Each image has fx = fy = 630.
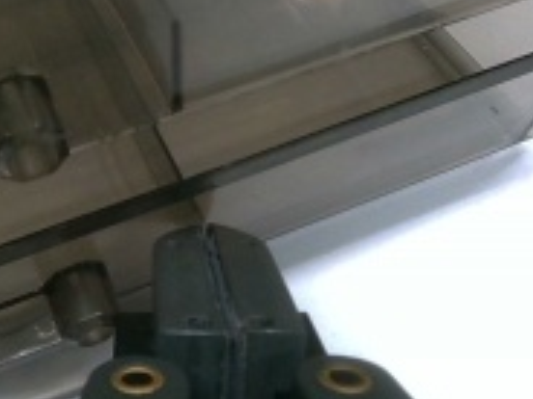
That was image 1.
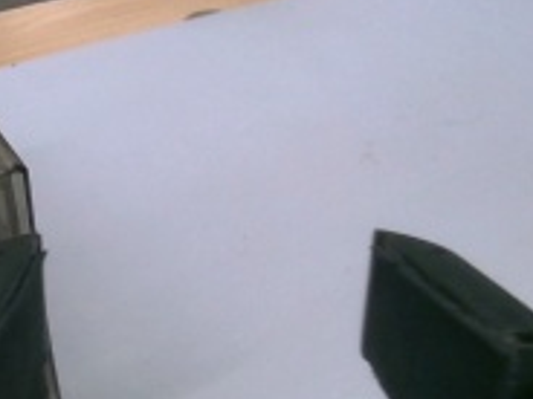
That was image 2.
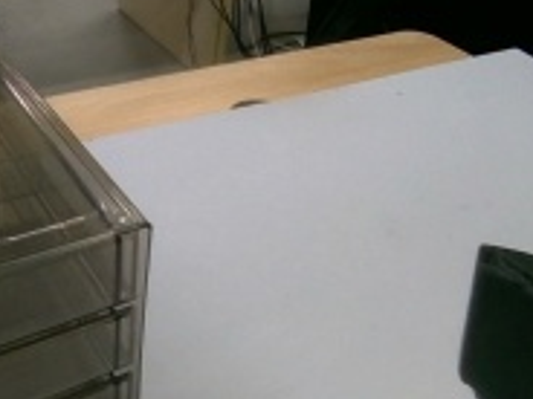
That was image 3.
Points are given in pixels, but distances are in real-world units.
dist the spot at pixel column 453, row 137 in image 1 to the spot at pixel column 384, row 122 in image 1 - 1.9 cm.
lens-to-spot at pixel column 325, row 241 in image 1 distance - 13.1 cm.
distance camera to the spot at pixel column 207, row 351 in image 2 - 21.9 cm.
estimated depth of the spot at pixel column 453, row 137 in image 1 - 11.3 cm.
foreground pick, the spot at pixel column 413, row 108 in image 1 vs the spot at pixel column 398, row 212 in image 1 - The spot at pixel column 413, row 108 in image 1.
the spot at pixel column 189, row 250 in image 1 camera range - 9.0 cm.
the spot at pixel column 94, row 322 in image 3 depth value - 18.9 cm.
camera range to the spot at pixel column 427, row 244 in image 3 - 36.4 cm.
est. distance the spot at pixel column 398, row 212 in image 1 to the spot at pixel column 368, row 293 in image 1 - 2.0 cm.
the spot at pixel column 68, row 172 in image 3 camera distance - 19.4 cm.
